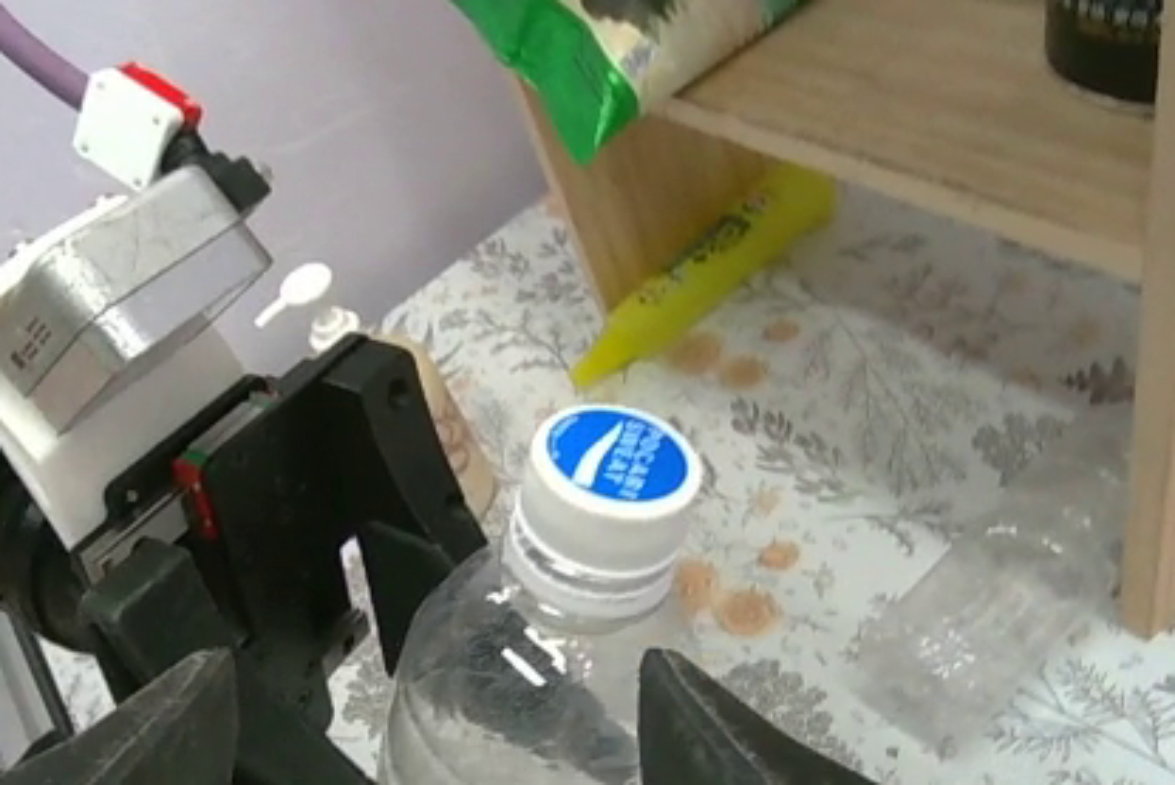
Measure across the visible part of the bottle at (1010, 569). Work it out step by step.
True size ≈ 7.1 cm
Opposite edges: (968, 527), (1072, 631)
Apparent size = √((1072 - 968)² + (631 - 527)²) = 147 px
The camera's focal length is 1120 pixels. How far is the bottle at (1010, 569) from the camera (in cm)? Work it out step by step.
Distance = focal length × true size / apparent size = 1120 × 7.1 / 147 = 54.1 cm
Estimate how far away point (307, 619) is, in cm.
27.1
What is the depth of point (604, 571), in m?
0.188
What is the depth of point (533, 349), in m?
0.777
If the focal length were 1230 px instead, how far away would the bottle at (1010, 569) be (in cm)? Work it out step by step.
Distance = focal length × true size / apparent size = 1230 × 7.1 / 147 = 59.4 cm
